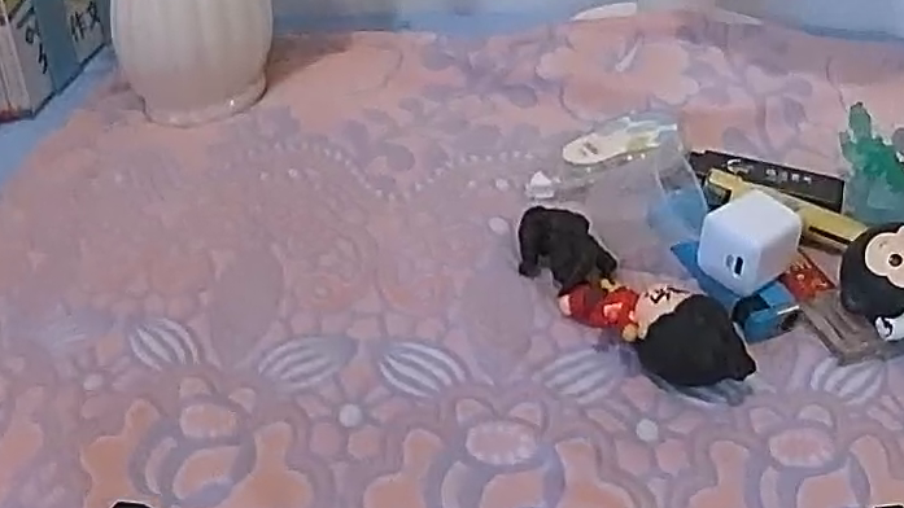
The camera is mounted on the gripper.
Question: Would a gripper nudging the white vase near (192, 21) straight to the image's vertical midline push it left or right?
Answer: right

Question: If the black toy near (560, 242) is dragged toward the white vase near (192, 21), which side of the black toy near (560, 242) trails, right or left?
Answer: right

Question: Would a gripper moving from the white cube near (755, 237) to the black toy near (560, 242) need to go rightward in the frame?
Answer: no

Question: Should a person facing the camera turn right to look at the white cube near (755, 237)?
Answer: no

